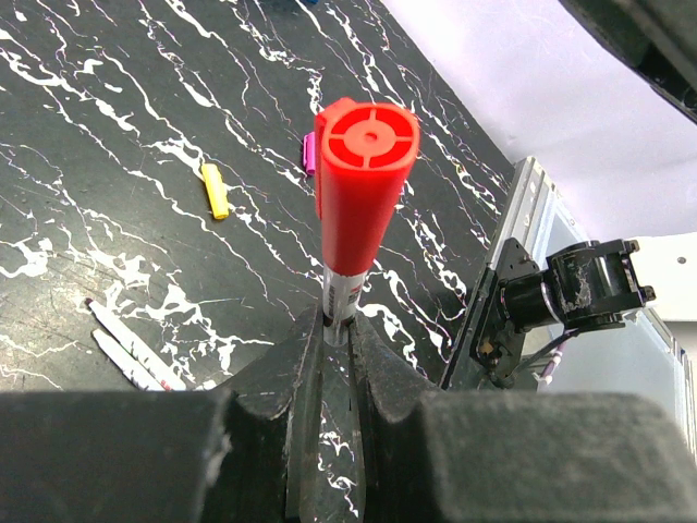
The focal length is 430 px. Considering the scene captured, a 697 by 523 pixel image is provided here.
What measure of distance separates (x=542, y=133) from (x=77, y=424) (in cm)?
72.5

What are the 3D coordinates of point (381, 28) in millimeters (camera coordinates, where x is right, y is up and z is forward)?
(52, 301, 544)

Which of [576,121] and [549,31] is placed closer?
[549,31]

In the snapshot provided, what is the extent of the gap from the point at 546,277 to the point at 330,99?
0.979 feet

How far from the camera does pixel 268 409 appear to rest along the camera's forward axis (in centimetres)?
6.6

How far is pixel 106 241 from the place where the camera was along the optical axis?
0.275 metres

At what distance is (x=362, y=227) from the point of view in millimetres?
74

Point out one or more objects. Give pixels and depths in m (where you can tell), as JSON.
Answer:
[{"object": "black marbled table", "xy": [98, 131], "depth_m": 0.293}, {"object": "purple cap", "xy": [309, 155]}, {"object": "marker pen", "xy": [340, 296], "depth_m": 0.115}, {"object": "red cap", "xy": [365, 185], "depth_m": 0.060}, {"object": "yellow cap", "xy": [215, 190], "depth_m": 0.324}]

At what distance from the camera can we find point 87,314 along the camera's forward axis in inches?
10.09

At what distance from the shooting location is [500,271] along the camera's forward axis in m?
0.524

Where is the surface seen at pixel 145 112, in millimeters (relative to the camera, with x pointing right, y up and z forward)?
(-147, 113, 318)

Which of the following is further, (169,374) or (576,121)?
(576,121)

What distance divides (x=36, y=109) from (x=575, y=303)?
1.565ft

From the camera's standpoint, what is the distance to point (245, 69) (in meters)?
0.389

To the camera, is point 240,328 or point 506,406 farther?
point 240,328

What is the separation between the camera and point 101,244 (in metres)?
0.273

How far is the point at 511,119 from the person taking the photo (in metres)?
0.651

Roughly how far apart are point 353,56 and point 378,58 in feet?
0.148
